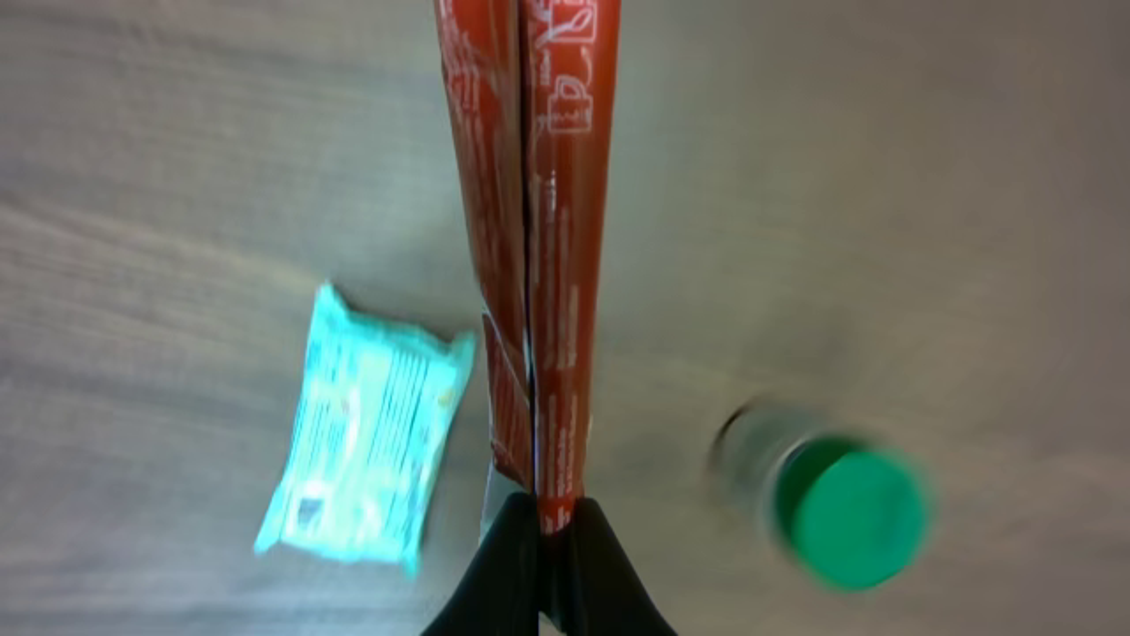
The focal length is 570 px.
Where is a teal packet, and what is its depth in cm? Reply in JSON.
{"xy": [385, 377], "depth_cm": 26.6}
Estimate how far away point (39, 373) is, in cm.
26.3
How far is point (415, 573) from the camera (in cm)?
30.6
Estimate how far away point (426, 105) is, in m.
0.280
